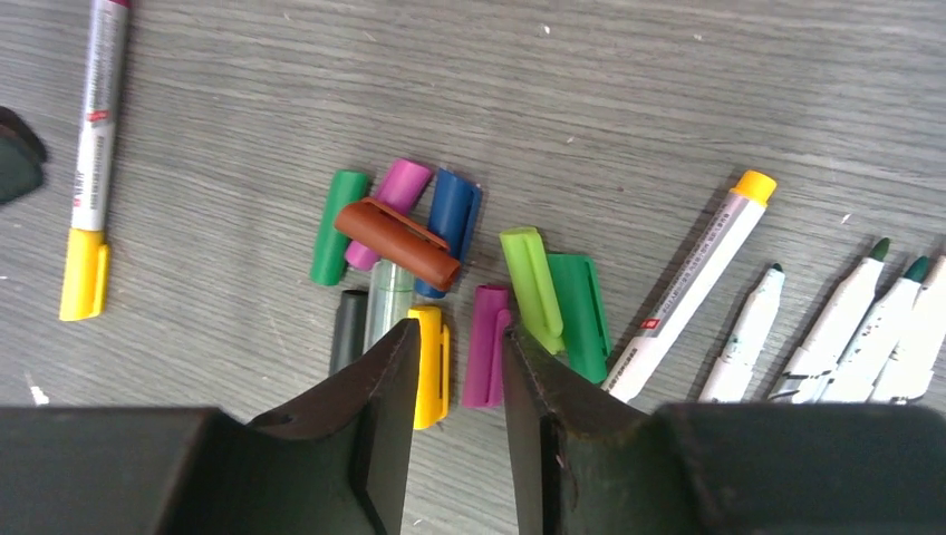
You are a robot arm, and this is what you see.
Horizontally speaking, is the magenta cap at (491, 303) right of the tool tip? yes
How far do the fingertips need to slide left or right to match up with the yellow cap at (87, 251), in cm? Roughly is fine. The off-center distance of the yellow cap at (87, 251) from the gripper centerline is 16 cm left.
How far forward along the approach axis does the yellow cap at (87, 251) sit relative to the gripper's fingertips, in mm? Along where the gripper points, the separation between its tips and the yellow cap at (87, 251) is 55 mm.
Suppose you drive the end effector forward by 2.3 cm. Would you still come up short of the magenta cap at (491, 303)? no
